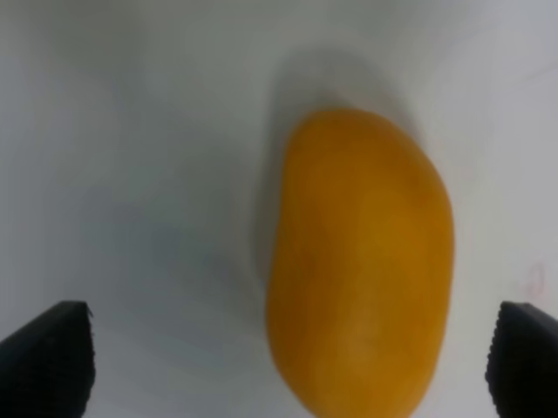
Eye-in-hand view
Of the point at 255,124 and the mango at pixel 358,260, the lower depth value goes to the mango at pixel 358,260.
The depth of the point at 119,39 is 196 mm.
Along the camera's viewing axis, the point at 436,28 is 196 mm out.
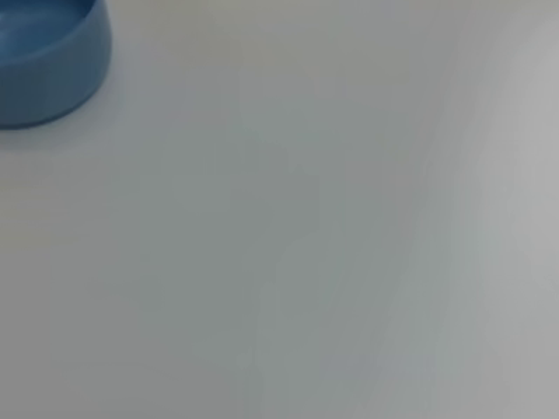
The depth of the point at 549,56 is 533 mm.
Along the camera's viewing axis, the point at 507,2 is 565 mm out.
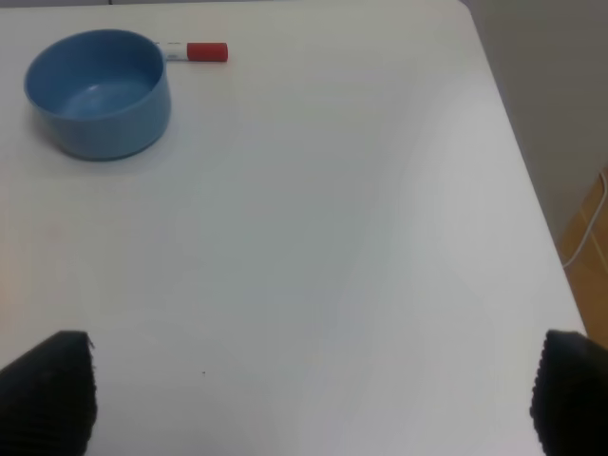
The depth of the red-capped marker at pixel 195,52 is 575 mm.
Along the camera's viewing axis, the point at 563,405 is 109 mm out.
